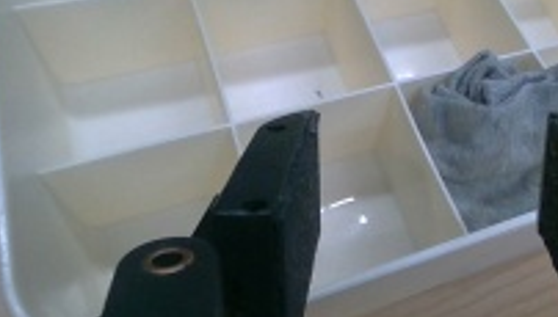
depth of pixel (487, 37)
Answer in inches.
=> 9.4
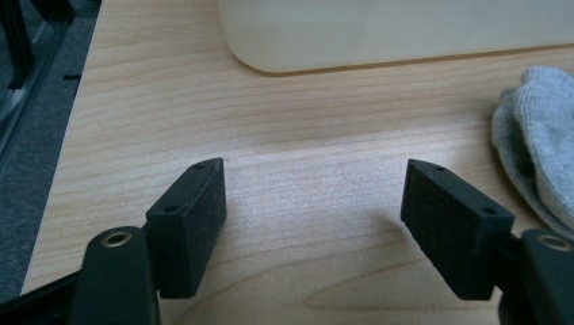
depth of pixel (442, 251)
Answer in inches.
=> 2.9
